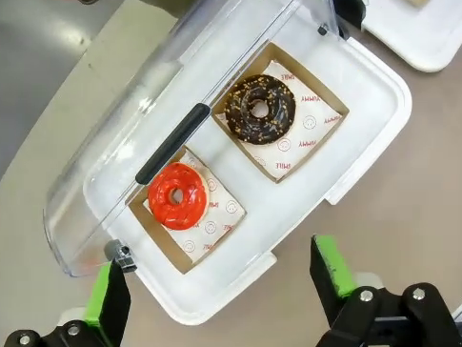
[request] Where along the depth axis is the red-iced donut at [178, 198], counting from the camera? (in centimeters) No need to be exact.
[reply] 49 centimetres
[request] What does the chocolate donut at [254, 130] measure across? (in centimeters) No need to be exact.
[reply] 9 centimetres
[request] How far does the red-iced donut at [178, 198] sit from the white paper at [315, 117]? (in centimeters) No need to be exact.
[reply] 22 centimetres
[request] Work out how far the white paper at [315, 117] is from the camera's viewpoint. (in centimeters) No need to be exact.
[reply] 43 centimetres
